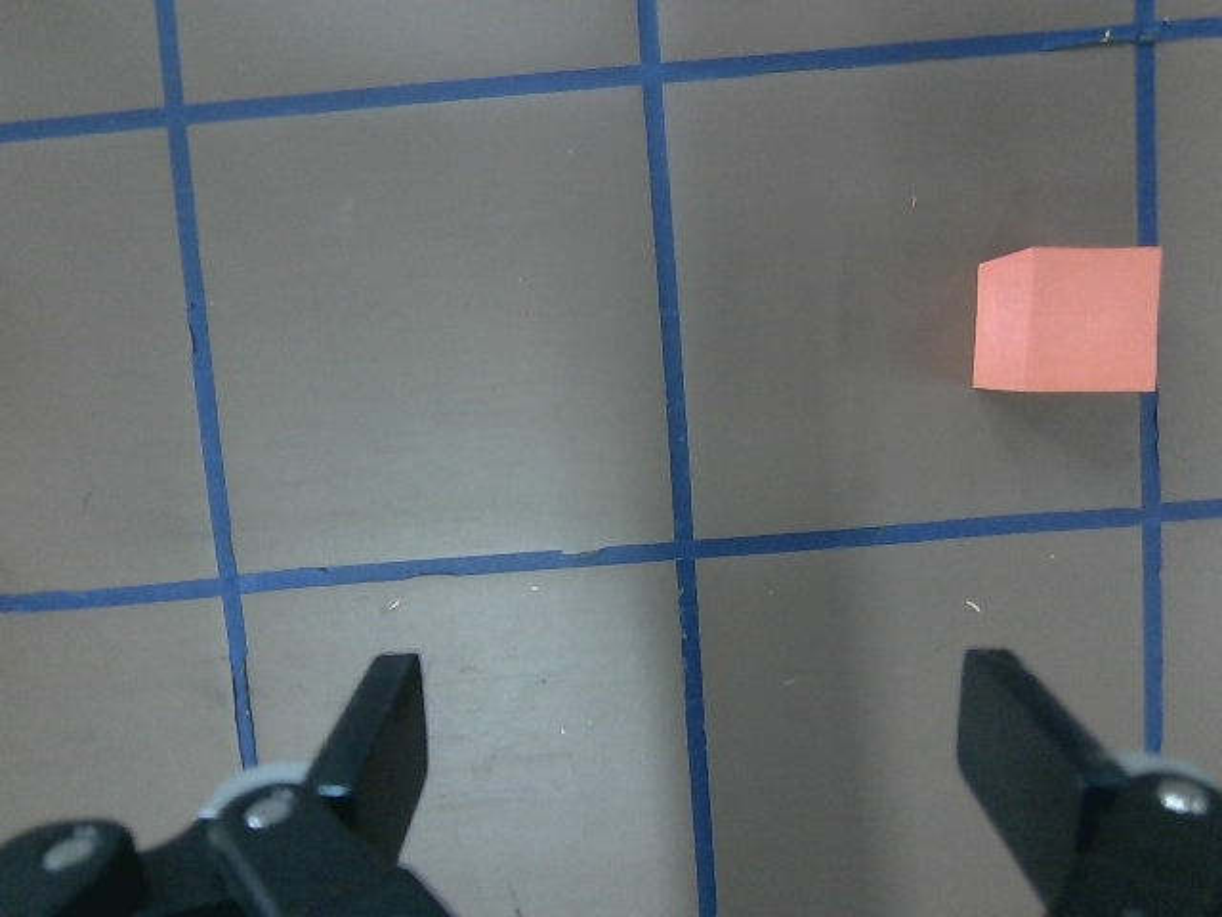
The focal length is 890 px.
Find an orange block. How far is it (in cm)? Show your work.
Pixel: (1066, 316)
Edges: (1067, 249), (1067, 390)
Size in pixels = 390 − 249 = 141 px
Real size ≈ 6.2 cm
Depth = focal length × real size / size in pixels = 890 × 6.2 / 141 = 39.1 cm
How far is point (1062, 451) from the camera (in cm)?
45.6
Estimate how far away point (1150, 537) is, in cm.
45.8
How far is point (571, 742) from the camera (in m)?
0.473
